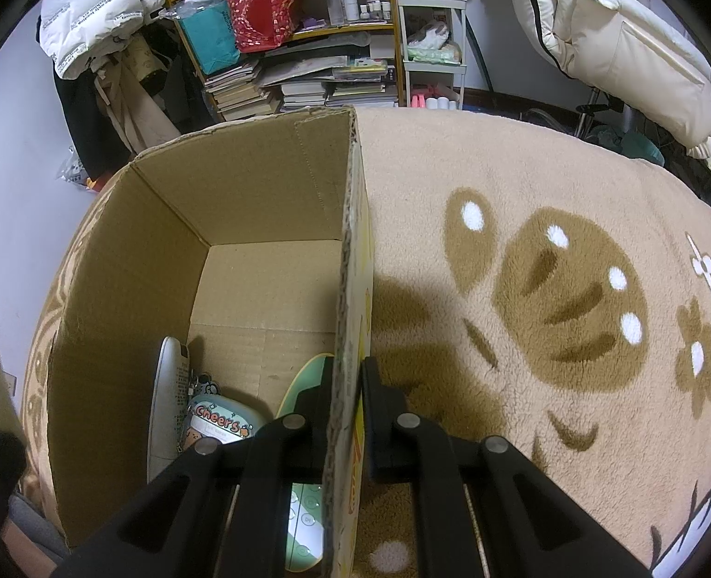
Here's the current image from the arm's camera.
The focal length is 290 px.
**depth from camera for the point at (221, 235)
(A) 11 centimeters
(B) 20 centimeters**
(B) 20 centimeters

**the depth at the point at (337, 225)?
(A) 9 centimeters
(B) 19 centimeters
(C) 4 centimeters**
(B) 19 centimeters

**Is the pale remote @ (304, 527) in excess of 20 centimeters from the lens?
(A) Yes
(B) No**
(B) No

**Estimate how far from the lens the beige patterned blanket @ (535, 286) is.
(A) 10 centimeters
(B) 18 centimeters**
(B) 18 centimeters

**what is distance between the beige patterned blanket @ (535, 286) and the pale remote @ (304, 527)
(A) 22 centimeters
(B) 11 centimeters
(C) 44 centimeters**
(A) 22 centimeters

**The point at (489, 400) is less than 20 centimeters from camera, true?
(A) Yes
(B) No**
(A) Yes

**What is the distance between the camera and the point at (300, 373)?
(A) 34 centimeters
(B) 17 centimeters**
(B) 17 centimeters

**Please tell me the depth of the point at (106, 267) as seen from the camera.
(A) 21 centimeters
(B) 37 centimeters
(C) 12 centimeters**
(C) 12 centimeters

